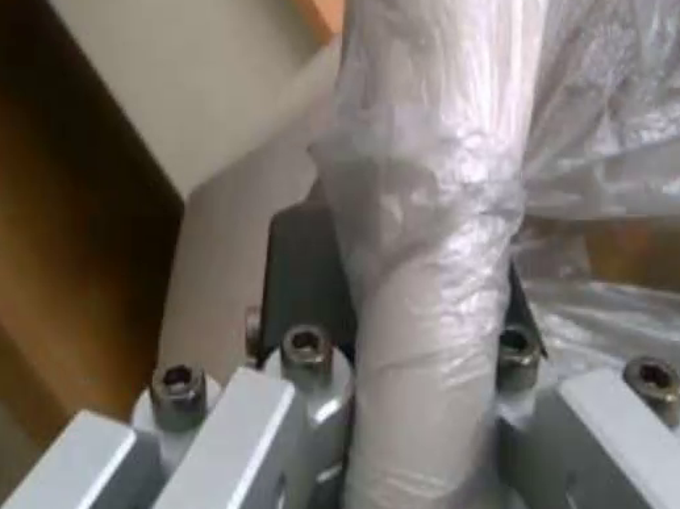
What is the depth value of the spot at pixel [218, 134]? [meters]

0.467 meters

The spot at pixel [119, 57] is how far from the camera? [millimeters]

458 millimeters

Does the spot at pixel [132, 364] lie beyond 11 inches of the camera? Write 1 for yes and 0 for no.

1

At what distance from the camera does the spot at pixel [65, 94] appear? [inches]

30.5 inches

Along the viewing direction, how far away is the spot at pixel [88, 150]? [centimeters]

77.0 centimeters

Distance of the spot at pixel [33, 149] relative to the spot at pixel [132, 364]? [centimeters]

21.3 centimeters

